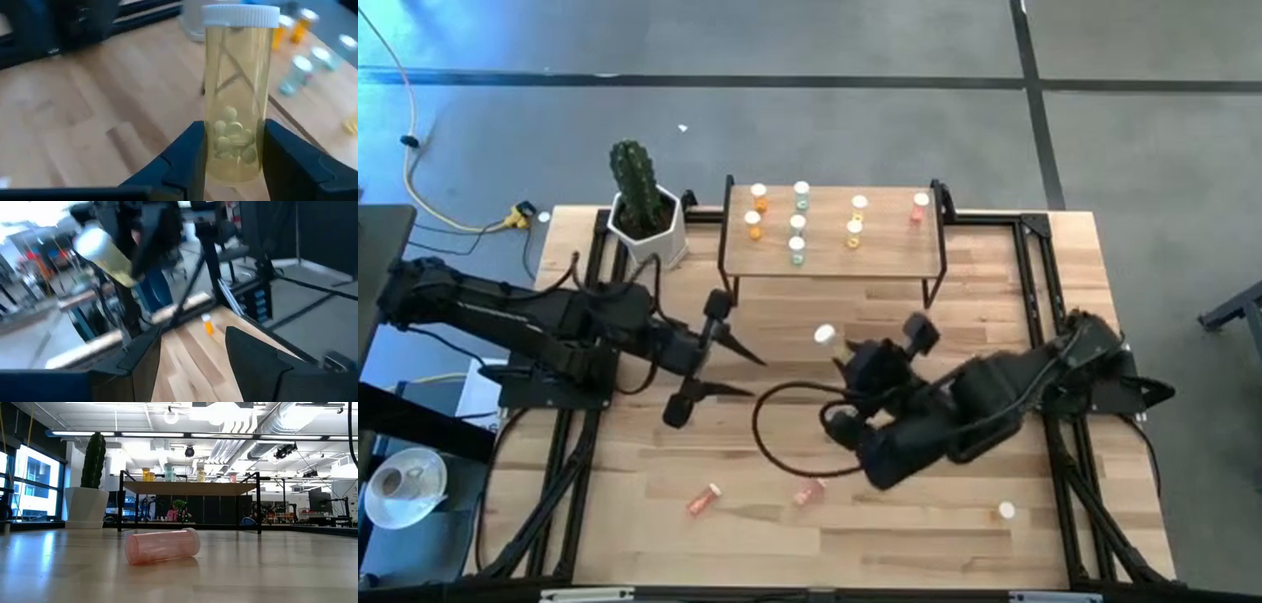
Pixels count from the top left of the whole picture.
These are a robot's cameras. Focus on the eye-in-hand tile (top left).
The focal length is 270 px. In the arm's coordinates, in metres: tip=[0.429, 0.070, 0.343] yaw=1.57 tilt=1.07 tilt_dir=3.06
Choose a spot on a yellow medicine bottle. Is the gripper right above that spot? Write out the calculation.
Yellow medicine bottle: at (237, 93)
Spot straight below the gripper: (235, 130)
Error right in the image ≈ -0.004 m
Error up in the image ≈ 0.003 m
Image right, in the arm's axes = (cos(yaw), sin(yaw)) = (cos(1.57), sin(1.57)) = (0.001, 1.000)
Image up, in the arm's axes = (-sin(yaw), cos(yaw)) = (-1.000, 0.001)
Move = error right · image right + error up · image up = -0.004 · (0.001, 1.000) + 0.003 · (-1.000, 0.001) = (-0.003, -0.004) m
Goal = tip + move = (0.429, 0.070) + (-0.003, -0.004) = (0.426, 0.066) m
Length of the move = √((-0.003)² + (-0.004)²) = 0.005 m
Lined up (within 0.02 m)? 0.005 < 0.02, so yes
